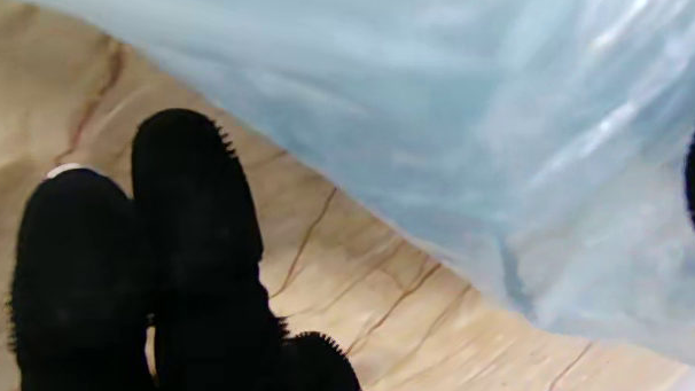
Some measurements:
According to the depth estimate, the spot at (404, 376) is 24.6 centimetres from the camera.
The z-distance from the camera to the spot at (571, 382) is 34.3 centimetres.
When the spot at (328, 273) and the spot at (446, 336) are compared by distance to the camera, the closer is the spot at (328, 273).
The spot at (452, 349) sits 25.0 centimetres from the camera.
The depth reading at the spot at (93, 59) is 12.0 centimetres.
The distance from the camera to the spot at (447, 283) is 21.8 centimetres.
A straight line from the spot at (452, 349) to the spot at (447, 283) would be 4.6 centimetres long.
